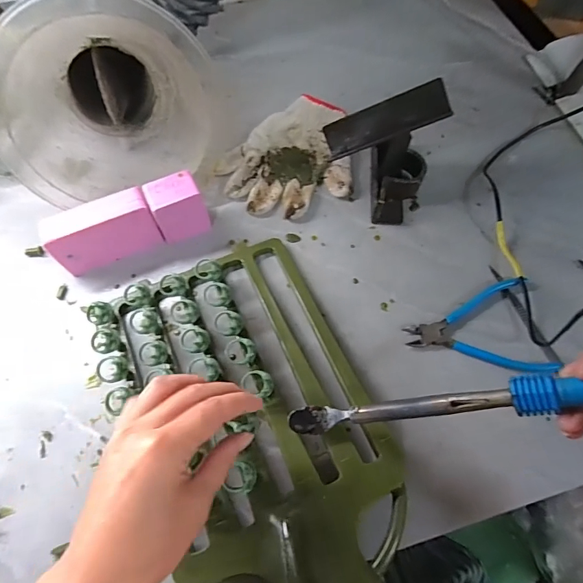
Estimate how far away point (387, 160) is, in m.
0.420
